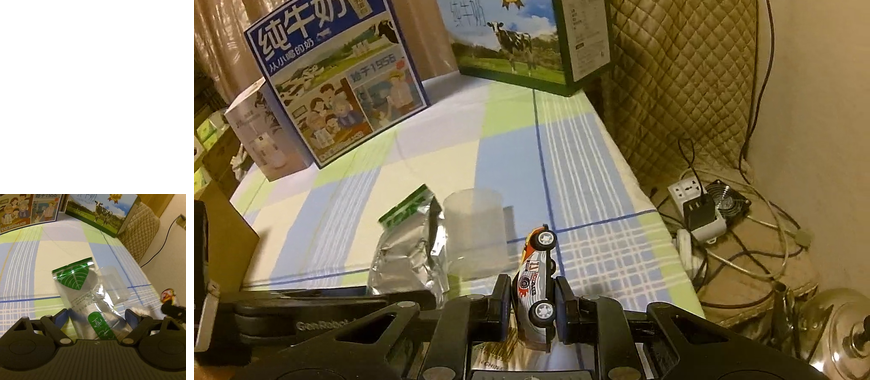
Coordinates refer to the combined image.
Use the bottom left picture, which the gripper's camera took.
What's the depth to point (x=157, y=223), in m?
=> Close to 0.570 metres.
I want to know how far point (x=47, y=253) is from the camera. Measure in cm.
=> I'd estimate 22.8 centimetres.
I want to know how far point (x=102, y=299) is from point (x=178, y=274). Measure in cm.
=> They're about 71.9 centimetres apart.
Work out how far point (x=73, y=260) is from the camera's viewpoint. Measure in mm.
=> Approximately 240 millimetres.
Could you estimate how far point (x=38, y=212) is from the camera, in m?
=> It's about 0.251 metres away.
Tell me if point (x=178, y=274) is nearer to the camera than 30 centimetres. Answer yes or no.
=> No.
